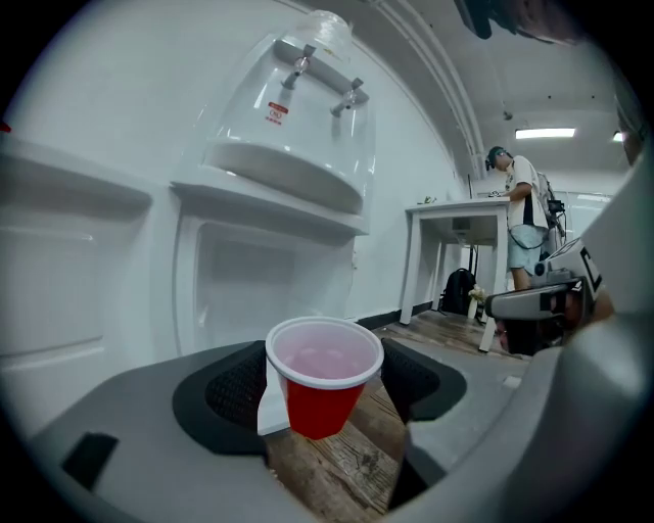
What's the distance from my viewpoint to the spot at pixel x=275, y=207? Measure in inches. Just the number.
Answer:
7.0
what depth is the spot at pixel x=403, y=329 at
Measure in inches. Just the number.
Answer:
32.4
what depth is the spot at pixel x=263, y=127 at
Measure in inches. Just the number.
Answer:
6.8
